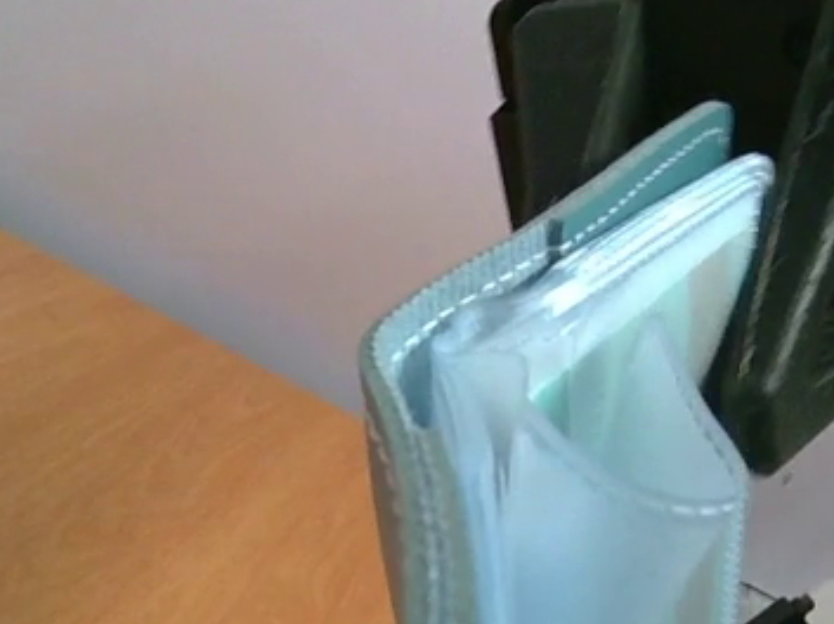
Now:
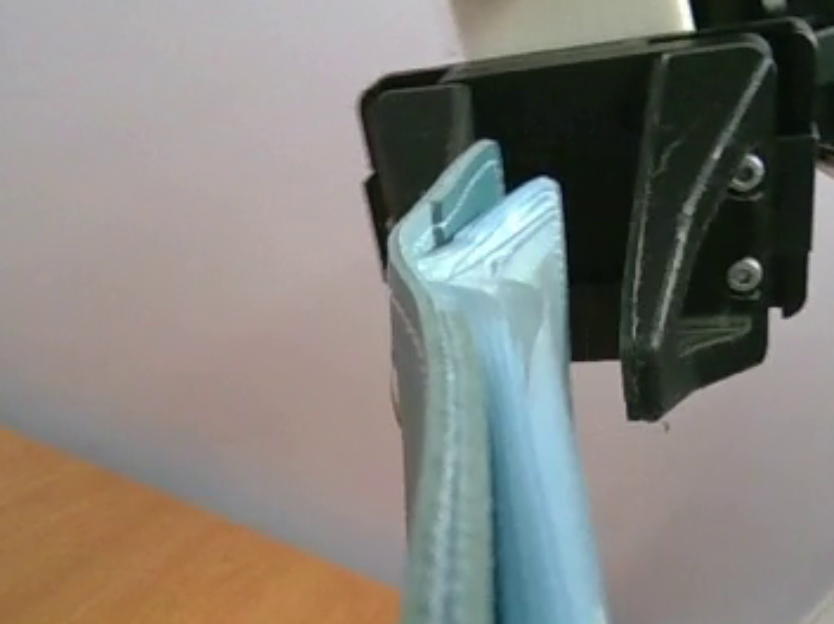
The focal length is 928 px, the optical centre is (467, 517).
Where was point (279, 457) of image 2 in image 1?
[313, 298]
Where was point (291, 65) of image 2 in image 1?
out of view
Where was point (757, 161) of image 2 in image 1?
moved
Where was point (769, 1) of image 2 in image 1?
out of view
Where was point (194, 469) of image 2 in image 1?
[217, 302]
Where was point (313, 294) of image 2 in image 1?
[370, 115]
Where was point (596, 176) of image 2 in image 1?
moved
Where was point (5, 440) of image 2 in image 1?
[10, 247]
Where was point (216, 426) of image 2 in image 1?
[245, 256]
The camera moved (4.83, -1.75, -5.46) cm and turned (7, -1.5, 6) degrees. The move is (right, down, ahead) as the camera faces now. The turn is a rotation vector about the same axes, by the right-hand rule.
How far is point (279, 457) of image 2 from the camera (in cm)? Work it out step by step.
In image 1: (313, 298)
Lens distortion: small
Without the rotation = (313, 298) rotated by (-7, 1.5, -6) degrees = (325, 431)
Disparity in x = 325 − 279 = 46 px
Pixels from centre = 325 − 467 = -142 px
Depth = (focal length × move right − pixels from centre × move ahead) / disparity = (928 × 4.83 − (-142) × (-5.46)) / 46 = (4482.24 − 775.32) / 46 = 3706.92 / 46 = 80.6 cm
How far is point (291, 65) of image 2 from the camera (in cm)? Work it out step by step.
In image 1: out of view, so can't triangulate
Depth ≈ 69.7 cm
